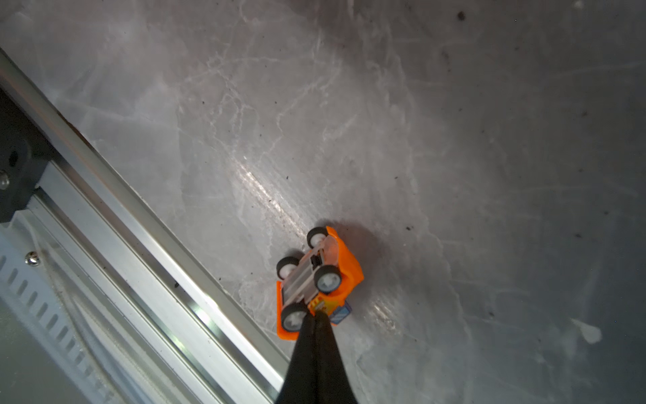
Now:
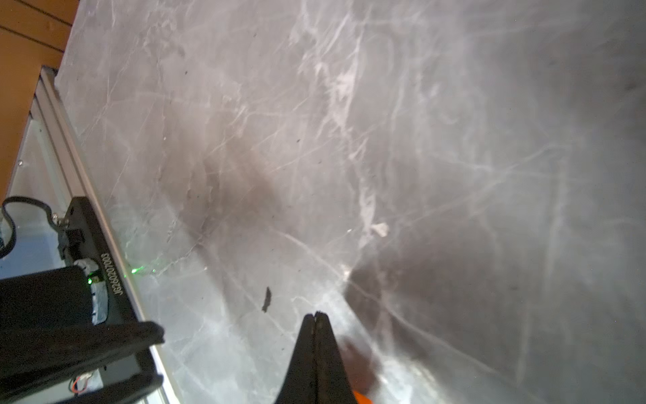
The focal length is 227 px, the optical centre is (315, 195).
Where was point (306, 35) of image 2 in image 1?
out of view
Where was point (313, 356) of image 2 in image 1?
on the gripper
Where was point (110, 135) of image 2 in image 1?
out of view
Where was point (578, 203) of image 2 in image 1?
out of view
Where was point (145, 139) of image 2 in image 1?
out of view
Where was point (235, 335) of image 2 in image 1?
[155, 25]
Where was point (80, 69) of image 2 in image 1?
out of view
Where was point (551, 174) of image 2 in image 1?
out of view
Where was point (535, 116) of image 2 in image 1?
out of view
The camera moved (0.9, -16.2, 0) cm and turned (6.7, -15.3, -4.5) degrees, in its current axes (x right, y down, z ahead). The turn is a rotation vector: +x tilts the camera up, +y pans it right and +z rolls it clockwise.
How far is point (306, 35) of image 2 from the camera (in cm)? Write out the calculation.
Same point in image 1: out of view, so can't triangulate
Estimated depth ≈ 12.6 cm
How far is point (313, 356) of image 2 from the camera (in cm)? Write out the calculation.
Same point in image 1: it moves with the camera, so can't triangulate
Estimated depth ≈ 7.0 cm
